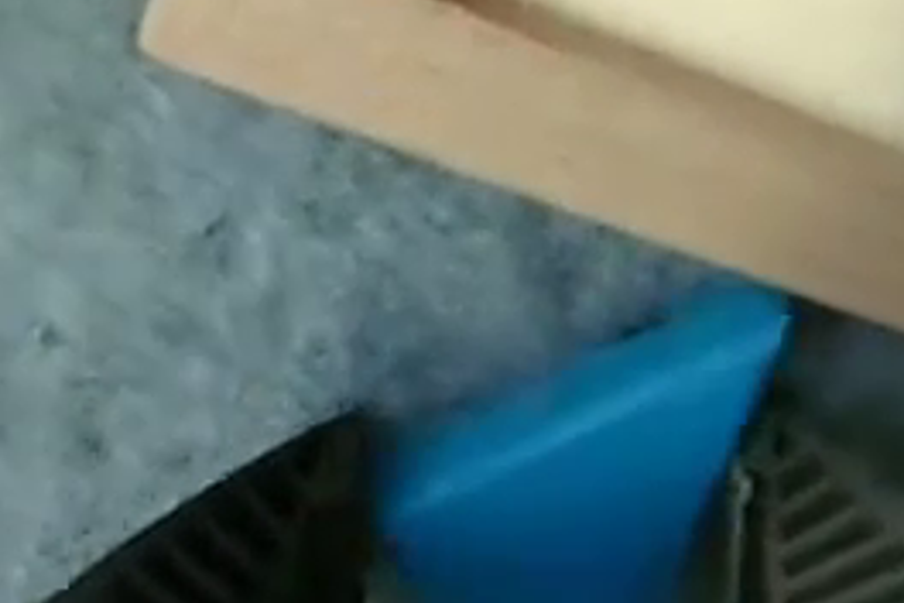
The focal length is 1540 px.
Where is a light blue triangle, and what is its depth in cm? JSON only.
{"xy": [546, 505], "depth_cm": 11.0}
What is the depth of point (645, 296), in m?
0.115
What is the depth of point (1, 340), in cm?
11.3
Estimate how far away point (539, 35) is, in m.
0.098
